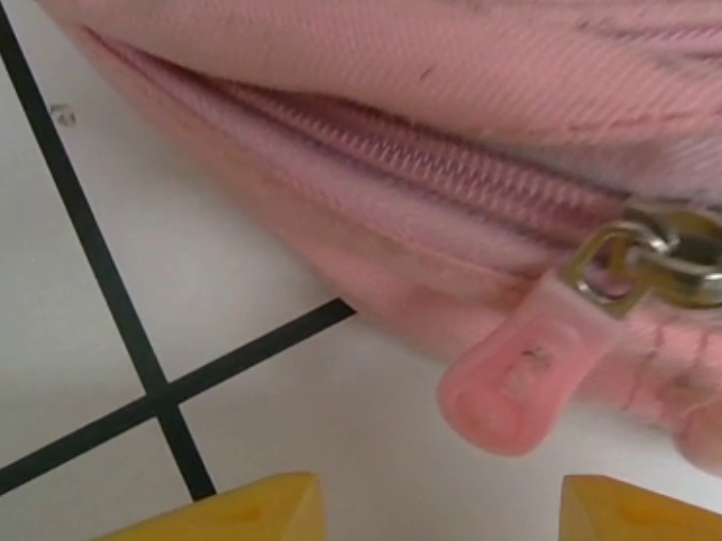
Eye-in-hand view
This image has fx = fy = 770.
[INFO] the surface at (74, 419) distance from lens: 133 mm.
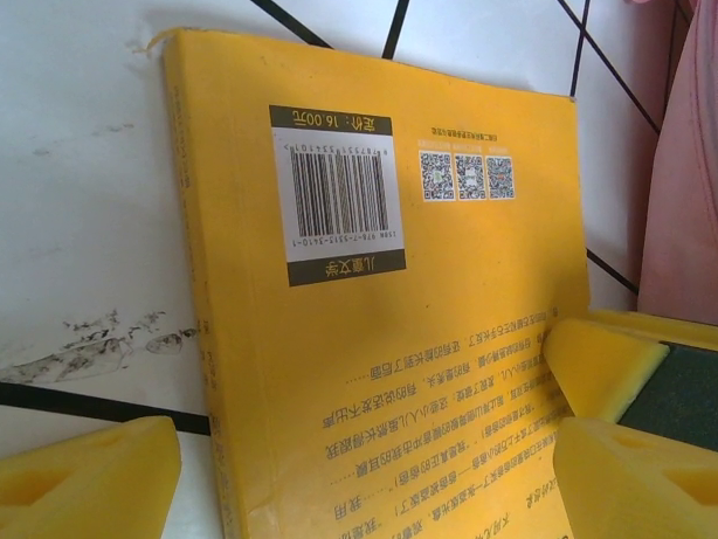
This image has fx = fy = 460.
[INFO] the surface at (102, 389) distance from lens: 90 mm.
